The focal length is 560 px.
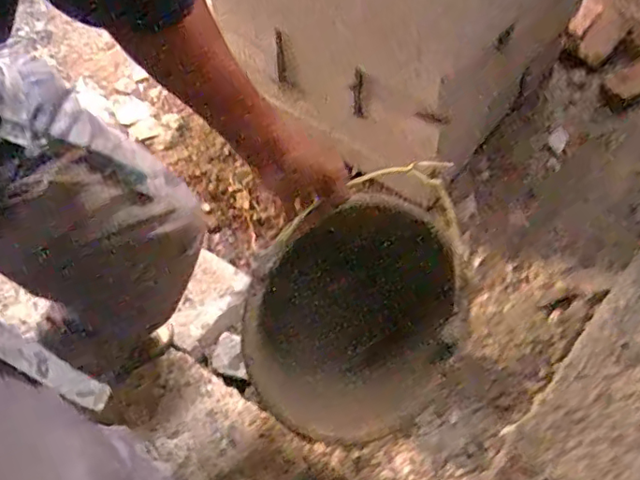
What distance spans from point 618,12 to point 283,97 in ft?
2.44

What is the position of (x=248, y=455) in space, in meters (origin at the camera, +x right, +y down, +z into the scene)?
(-0.118, 0.352, 0.914)

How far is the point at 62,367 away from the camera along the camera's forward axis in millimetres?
485

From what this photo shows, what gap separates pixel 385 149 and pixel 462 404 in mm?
483

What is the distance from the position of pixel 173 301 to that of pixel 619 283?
786 millimetres

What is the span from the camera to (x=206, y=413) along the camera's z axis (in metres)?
0.95

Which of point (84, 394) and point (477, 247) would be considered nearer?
point (84, 394)

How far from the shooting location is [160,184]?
2.256ft

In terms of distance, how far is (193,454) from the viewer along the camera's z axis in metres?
0.91

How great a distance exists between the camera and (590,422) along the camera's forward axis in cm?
90.3

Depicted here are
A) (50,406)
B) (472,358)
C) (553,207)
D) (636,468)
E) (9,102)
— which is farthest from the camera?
(553,207)

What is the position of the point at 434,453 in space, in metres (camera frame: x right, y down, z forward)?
(0.193, 0.360, 0.952)

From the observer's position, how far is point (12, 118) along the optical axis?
52.7 cm

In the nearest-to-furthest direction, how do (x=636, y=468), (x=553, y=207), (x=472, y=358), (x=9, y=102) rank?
(x=9, y=102)
(x=636, y=468)
(x=472, y=358)
(x=553, y=207)

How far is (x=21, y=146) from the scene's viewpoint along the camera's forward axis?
0.53m

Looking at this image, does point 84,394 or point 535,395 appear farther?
point 535,395

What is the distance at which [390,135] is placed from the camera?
3.432ft

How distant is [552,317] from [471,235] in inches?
9.48

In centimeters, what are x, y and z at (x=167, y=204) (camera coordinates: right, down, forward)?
(-18.9, -4.4, 68.8)

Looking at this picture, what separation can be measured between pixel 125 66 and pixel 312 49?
2.160 ft

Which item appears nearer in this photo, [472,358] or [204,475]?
[204,475]

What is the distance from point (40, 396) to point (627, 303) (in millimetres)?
960

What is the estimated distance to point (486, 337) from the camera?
42.15 inches
